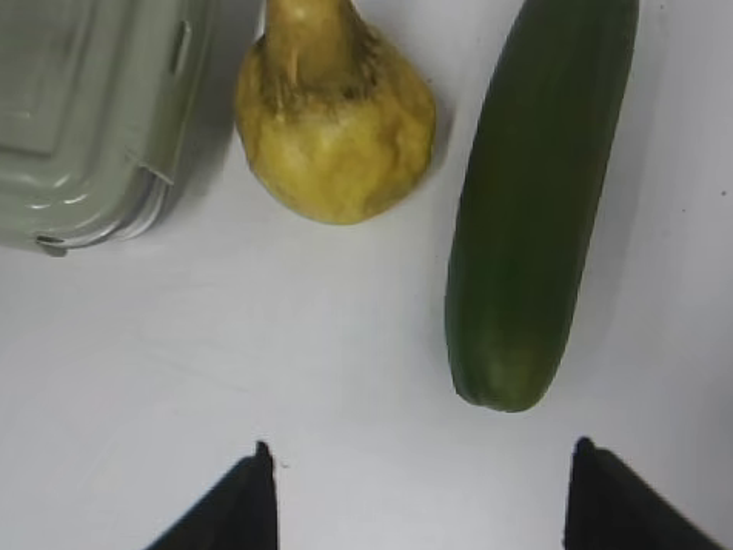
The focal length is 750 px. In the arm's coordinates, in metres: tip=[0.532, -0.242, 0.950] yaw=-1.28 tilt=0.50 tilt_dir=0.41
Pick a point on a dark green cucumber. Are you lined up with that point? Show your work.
Dark green cucumber: pixel (541, 147)
Going straight down, the gripper lands at: (439, 439)
Gap right in the image: about 0.035 m
Gap up in the image: about 0.098 m
Image right, in the arm's axes = (cos(yaw), sin(yaw)) = (cos(-1.28), sin(-1.28)) = (0.287, -0.958)
Image up, in the arm's axes = (-sin(yaw), cos(yaw)) = (0.958, 0.287)
Move = gap right * image right + gap up * image up = 0.035 * (0.287, -0.958) + 0.098 * (0.958, 0.287) = (0.104, -0.005) m
Goal = tip + move = (0.532, -0.242) + (0.104, -0.005) = (0.636, -0.247) m
Length of the move = sqrt(0.104^2 + (-0.005)^2) = 0.104 m
Lined up (within 0.02 m)? 0.104 >= 0.02, so no
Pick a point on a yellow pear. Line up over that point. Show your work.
Yellow pear: pixel (336, 114)
Going straight down, the gripper lands at: (439, 439)
Gap right in the image: about -0.029 m
Gap up in the image: about 0.102 m
Image right, in the arm's axes = (cos(yaw), sin(yaw)) = (cos(-1.28), sin(-1.28)) = (0.287, -0.958)
Image up, in the arm's axes = (-sin(yaw), cos(yaw)) = (0.958, 0.287)
Move = gap right * image right + gap up * image up = -0.029 * (0.287, -0.958) + 0.102 * (0.958, 0.287) = (0.089, 0.057) m
Goal = tip + move = (0.532, -0.242) + (0.089, 0.057) = (0.621, -0.185) m
Length of the move = sqrt(0.089^2 + 0.057^2) = 0.106 m
Lined up before the move (within 0.02 m)? 0.106 >= 0.02, so no
